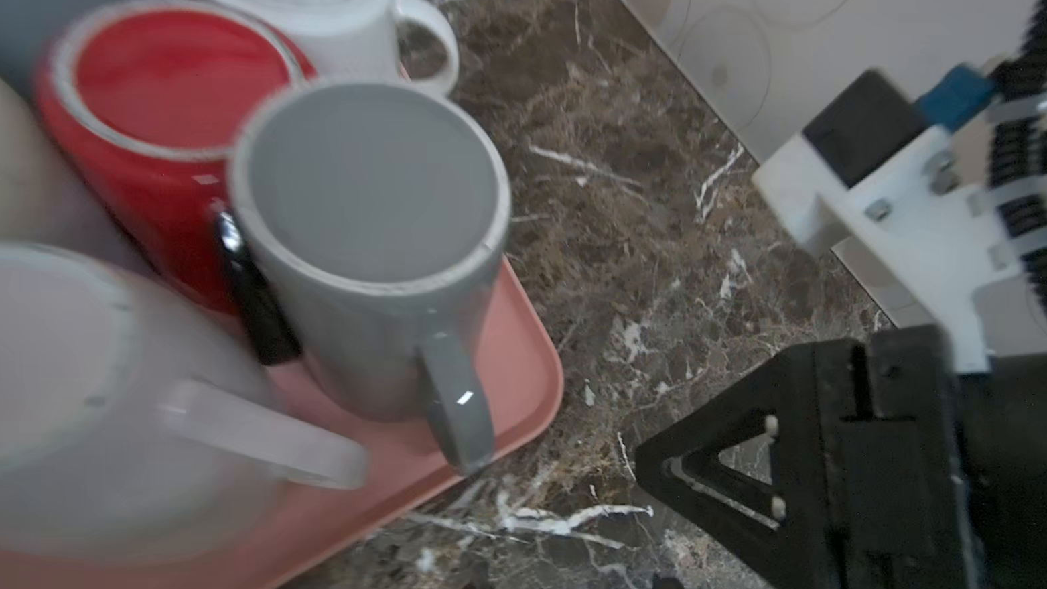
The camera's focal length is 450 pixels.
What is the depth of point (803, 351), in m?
0.122
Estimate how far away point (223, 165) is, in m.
0.148
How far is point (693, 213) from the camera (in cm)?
33.6
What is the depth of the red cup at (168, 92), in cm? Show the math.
True span: about 8.1 cm
Edge pixels: (125, 227), (198, 2)
Span in pixels = sqrt((198 - 125)^2 + (227 - 2)^2) = 237 px
Depth = focal length * true span / span in pixels = 450 * 8.1 / 237 = 15.4 cm
